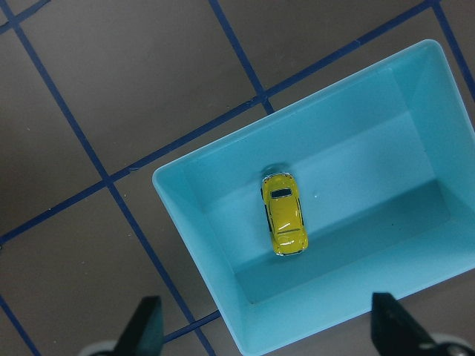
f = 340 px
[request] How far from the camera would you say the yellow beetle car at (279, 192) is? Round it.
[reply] Roughly 43 cm.
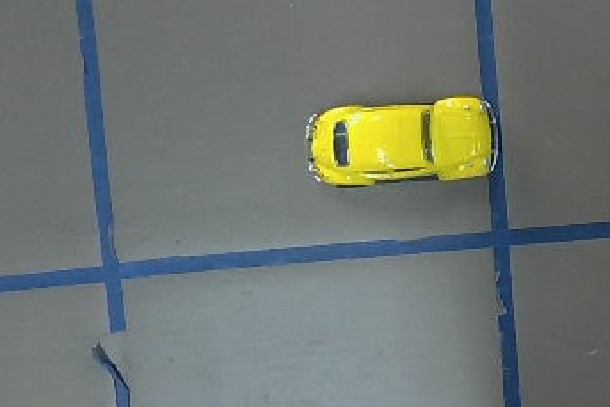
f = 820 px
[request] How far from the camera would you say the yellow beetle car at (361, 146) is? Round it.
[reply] Roughly 46 cm.
